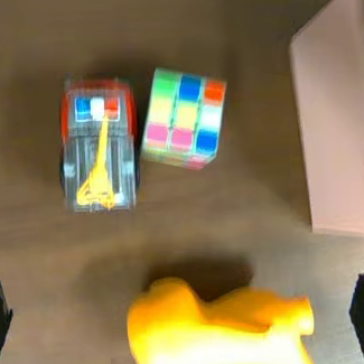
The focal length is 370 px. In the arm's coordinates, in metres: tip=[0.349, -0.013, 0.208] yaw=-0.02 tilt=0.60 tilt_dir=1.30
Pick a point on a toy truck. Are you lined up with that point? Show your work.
Toy truck: at (96, 142)
Spot straight below the gripper: (140, 236)
Offset right in the picture ≈ -0.033 m
Offset up in the picture ≈ 0.066 m
Picture right, in the arm's axes = (cos(yaw), sin(yaw)) = (cos(-0.02), sin(-0.02)) = (1.000, -0.020)
Picture up, in the arm's axes = (-sin(yaw), cos(yaw)) = (0.020, 1.000)
Move = offset right × picture right + offset up × picture up = -0.033 × (1.000, -0.020) + 0.066 × (0.020, 1.000) = (-0.032, 0.067) m
New position = tip + move = (0.349, -0.013) + (-0.032, 0.067) = (0.317, 0.054) m
Distance to move = √((-0.032)² + 0.067²) = 0.074 m
Lined up (within 0.02 m)? 0.074 ≥ 0.02, so no
